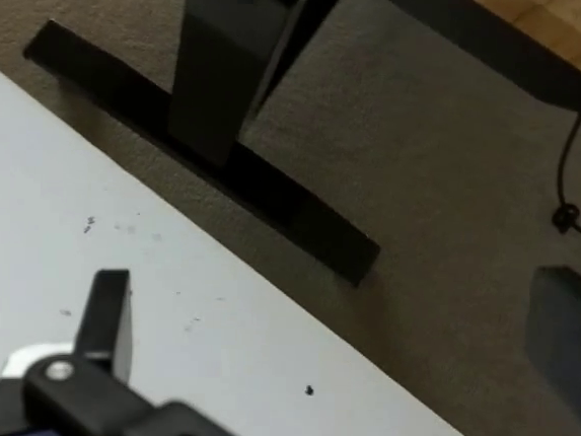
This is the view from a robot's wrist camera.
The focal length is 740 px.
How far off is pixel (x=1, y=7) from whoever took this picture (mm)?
1253
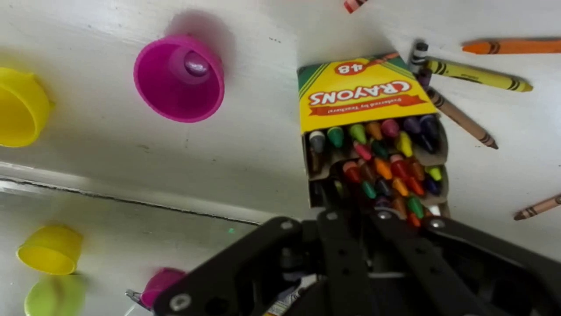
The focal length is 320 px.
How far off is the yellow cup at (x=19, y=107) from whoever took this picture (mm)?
242
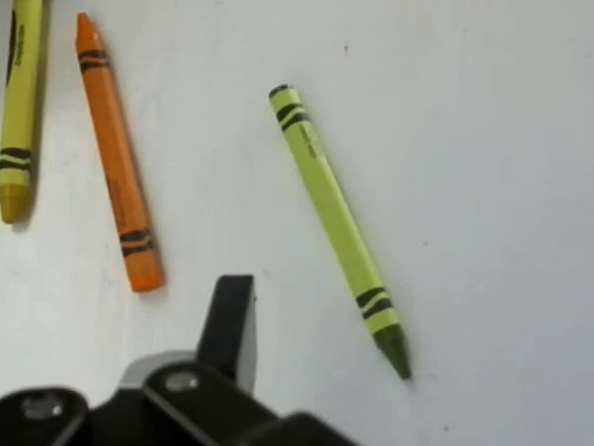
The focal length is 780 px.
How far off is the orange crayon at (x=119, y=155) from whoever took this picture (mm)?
223
